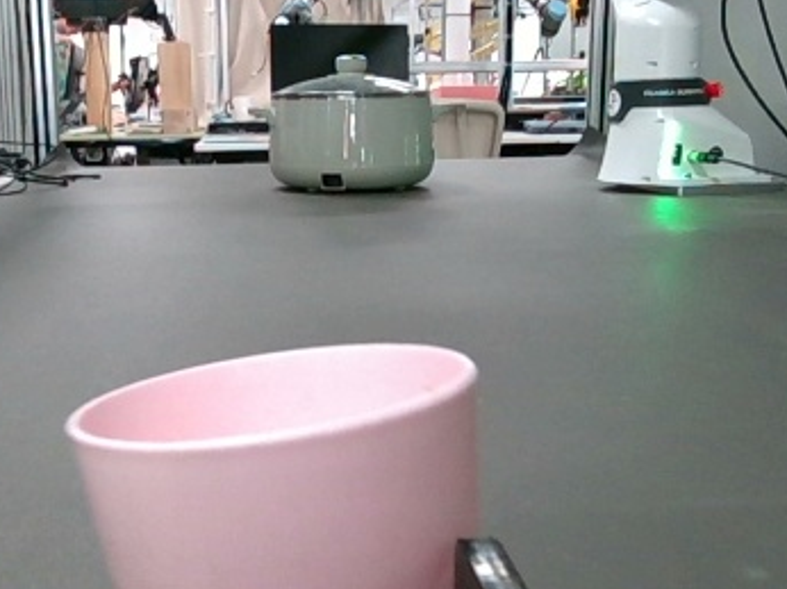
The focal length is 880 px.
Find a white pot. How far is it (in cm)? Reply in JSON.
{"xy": [351, 130], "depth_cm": 122.4}
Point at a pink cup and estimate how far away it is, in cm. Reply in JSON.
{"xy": [285, 499], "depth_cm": 13.9}
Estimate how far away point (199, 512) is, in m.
0.141
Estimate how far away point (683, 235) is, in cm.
83.0
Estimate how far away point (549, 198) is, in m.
1.146
